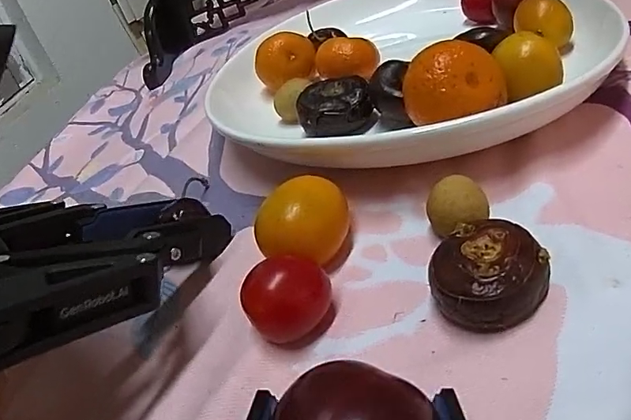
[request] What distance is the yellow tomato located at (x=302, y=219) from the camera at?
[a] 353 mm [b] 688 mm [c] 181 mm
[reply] c
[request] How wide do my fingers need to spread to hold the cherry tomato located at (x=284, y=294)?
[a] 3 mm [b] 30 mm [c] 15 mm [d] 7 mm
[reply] b
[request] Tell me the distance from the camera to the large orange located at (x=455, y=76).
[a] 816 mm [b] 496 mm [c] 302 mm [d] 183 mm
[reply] d
